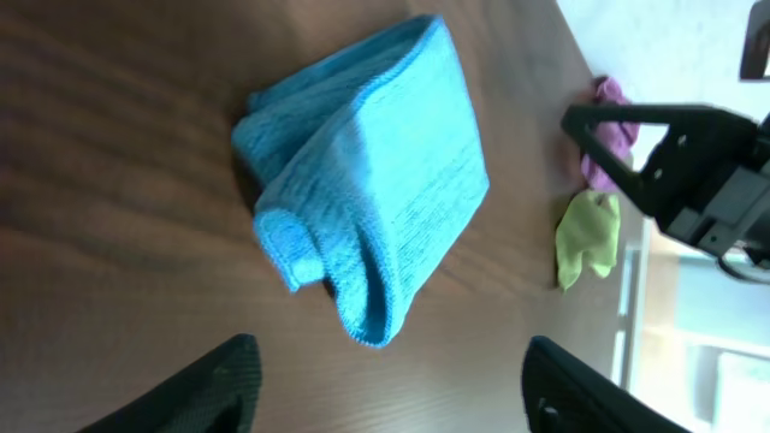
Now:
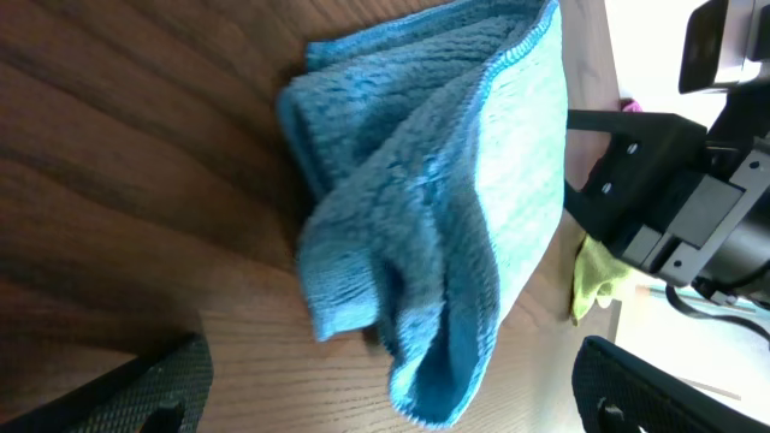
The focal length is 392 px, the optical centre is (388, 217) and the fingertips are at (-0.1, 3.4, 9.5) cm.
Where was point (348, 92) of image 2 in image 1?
[274, 124]
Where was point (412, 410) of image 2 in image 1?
[363, 337]
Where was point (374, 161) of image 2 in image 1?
[292, 167]
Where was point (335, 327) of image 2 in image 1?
[297, 279]
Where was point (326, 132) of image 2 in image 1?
[262, 152]
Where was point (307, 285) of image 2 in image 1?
[266, 248]
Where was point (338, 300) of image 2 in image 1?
[292, 257]
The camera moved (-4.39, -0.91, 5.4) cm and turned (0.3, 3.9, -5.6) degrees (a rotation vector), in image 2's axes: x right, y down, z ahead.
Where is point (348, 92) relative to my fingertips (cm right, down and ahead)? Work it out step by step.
In image 1: (274, 124)
Lens distortion: small
With the camera's turn undone = (274, 124) rotated by (-0.3, -3.9, 5.6) degrees = (254, 112)
Disparity in x = 254 - 348 = -94 px
Pixels from centre = 254 - 388 = -134 px
Depth = (focal length * move right - pixels from centre * move ahead) / disparity = (392 * (-4.39) - (-134) * 5.4) / (-94) = (-1720.88 - (-723.6)) / (-94) = -997.28 / (-94) = 10.6 cm
Right of the camera = (x - centre x) * depth / focal length = (348 - 388) * 10.6 / 392 = -1.1 cm
Down from the camera = (y - centre y) * depth / focal length = (92 - 217) * 10.6 / 392 = -3.4 cm
From the fingertips = (right, down, depth) - fingertips = (-1.1, -3.4, 10.6) - (-0.1, 3.4, 9.5) = (-1.0, -6.8, 1.1) cm
Between the fingers? no
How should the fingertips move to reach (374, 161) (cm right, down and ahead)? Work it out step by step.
In image 1: (292, 167)
Lens distortion: small
With the camera's turn undone = (292, 167) rotated by (-0.3, -3.9, 5.6) degrees = (269, 158)
Disparity in x = 269 - 374 = -105 px
Pixels from centre = 269 - 388 = -119 px
Depth = (focal length * move right - pixels from centre * move ahead) / disparity = (392 * (-4.39) - (-119) * 5.4) / (-105) = (-1720.88 - (-642.6)) / (-105) = -1078.28 / (-105) = 10.3 cm
Right of the camera = (x - centre x) * depth / focal length = (374 - 388) * 10.3 / 392 = -0.4 cm
Down from the camera = (y - centre y) * depth / focal length = (161 - 217) * 10.3 / 392 = -1.5 cm
From the fingertips = (right, down, depth) - fingertips = (-0.4, -1.5, 10.3) - (-0.1, 3.4, 9.5) = (-0.3, -4.9, 0.8) cm
Between the fingers? no
